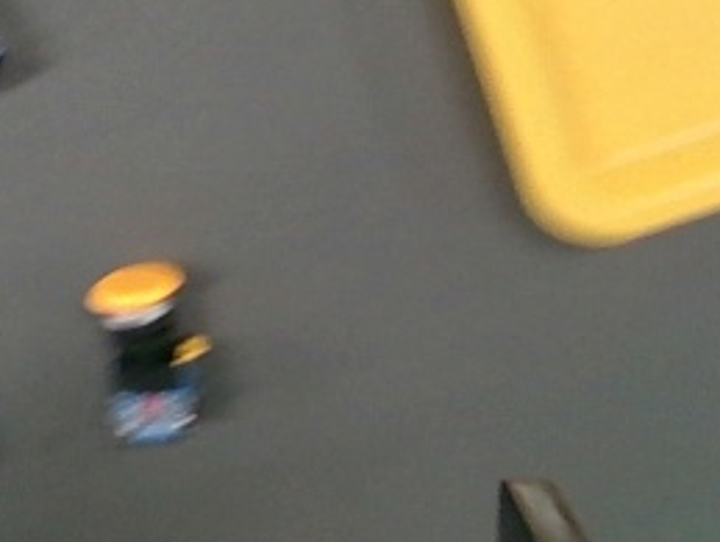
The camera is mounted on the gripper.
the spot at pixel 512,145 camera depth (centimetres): 48.7
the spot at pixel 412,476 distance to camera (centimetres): 54.3
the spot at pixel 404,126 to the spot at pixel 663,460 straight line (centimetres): 20.5
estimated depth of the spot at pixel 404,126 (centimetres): 48.3
